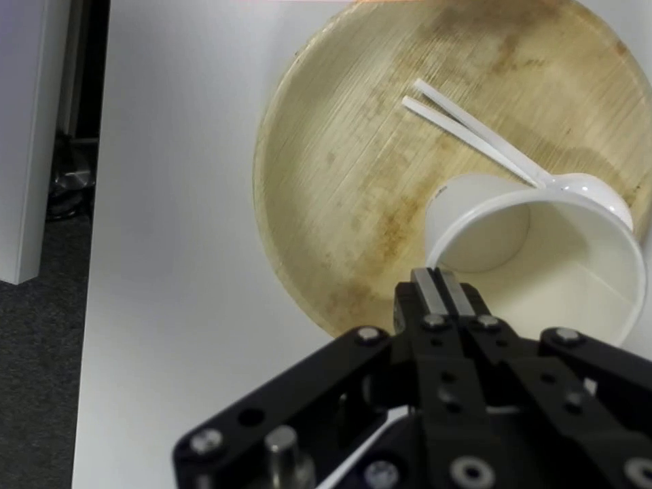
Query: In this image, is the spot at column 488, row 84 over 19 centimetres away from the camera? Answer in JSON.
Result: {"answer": true}
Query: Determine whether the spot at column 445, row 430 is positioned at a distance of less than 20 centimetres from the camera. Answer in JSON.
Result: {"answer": true}
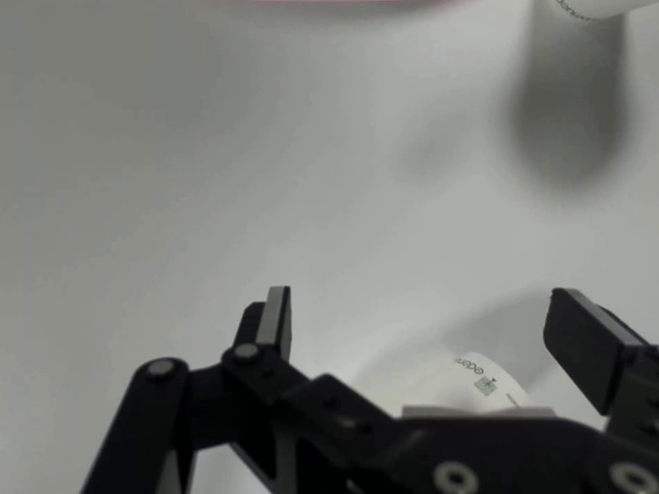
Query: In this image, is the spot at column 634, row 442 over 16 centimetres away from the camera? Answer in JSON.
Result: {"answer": false}
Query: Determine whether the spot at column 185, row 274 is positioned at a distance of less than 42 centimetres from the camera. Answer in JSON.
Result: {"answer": true}
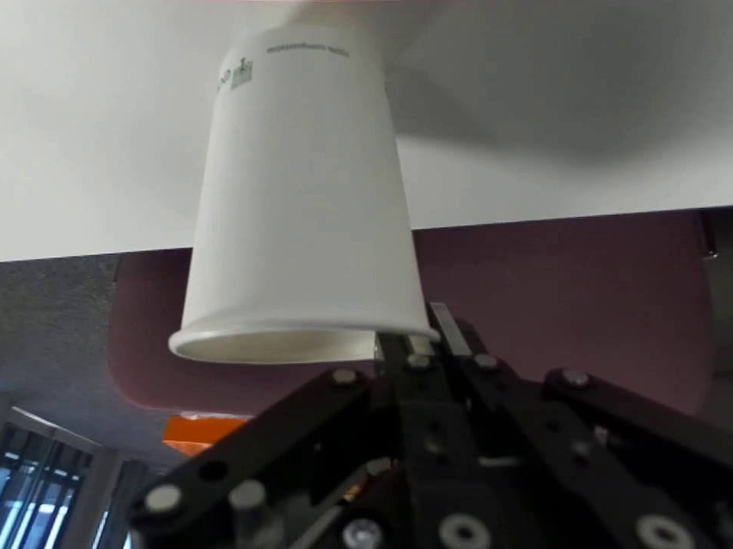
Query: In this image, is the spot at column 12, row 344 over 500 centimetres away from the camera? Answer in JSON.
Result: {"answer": false}
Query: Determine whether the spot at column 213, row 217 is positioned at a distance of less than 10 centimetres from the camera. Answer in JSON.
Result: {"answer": false}
